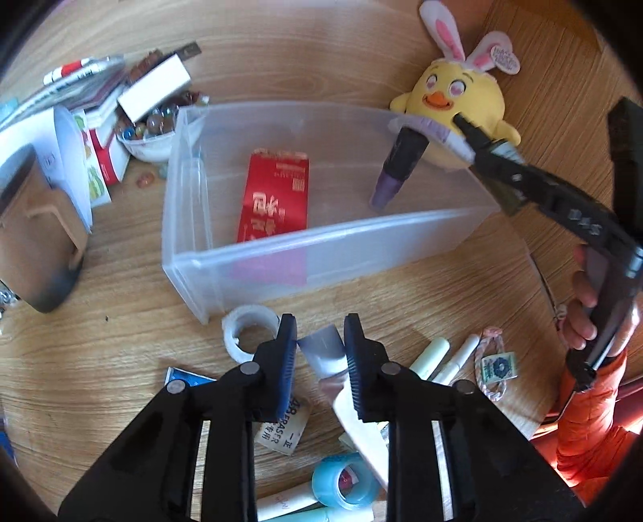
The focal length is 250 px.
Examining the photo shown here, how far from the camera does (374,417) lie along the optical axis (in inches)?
2.52

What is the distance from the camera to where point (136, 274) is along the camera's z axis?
6.15 inches

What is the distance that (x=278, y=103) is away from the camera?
19.2 centimetres

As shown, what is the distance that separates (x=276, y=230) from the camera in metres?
0.194

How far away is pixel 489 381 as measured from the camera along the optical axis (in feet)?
0.508

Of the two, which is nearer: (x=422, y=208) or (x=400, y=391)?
(x=400, y=391)

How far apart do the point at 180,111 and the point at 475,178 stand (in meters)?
0.281

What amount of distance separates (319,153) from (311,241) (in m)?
0.181

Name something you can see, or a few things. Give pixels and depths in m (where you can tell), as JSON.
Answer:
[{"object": "white tape roll", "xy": [249, 329], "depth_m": 0.158}, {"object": "yellow chick plush", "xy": [458, 100], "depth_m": 0.234}, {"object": "dark cup", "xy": [36, 236]}, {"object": "bin", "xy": [322, 236], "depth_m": 0.117}, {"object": "dark purple tube", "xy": [400, 168], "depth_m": 0.193}, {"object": "small clear bottle", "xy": [326, 353]}]

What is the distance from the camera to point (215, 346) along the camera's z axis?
146mm

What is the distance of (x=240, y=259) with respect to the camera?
4.12 inches

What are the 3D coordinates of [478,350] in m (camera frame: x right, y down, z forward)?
(0.141, 0.082, 0.177)

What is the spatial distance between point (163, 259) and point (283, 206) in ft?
0.416

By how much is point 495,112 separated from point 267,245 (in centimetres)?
34.4

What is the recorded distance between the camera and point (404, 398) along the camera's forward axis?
6.2 cm

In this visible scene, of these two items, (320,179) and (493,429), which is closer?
(493,429)

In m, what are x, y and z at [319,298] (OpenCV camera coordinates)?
(-0.001, 0.029, 0.183)

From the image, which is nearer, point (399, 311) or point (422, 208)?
point (399, 311)
